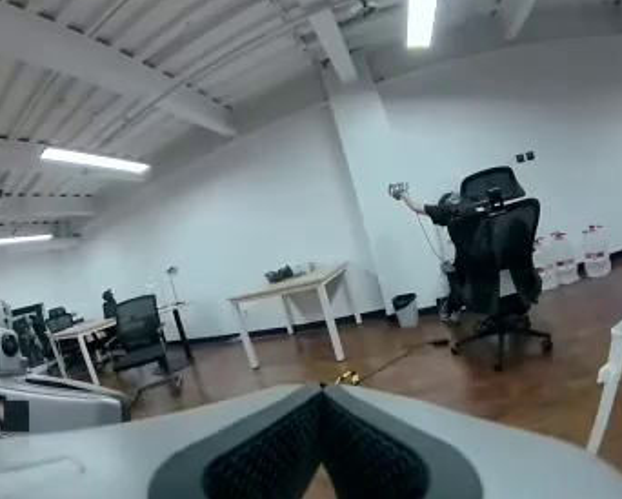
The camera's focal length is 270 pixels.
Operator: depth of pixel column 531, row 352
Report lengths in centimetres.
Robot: Its depth is about 139.8 cm.
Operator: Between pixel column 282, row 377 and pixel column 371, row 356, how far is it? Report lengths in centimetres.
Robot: approx 77.9 cm
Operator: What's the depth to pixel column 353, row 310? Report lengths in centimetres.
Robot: It's roughly 314.0 cm from the lens.
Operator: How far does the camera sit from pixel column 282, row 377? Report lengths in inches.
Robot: Roughly 87.4 in.
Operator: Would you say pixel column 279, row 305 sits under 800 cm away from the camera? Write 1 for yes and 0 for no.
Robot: 1
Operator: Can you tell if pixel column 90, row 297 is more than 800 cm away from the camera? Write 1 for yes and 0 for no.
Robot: 0
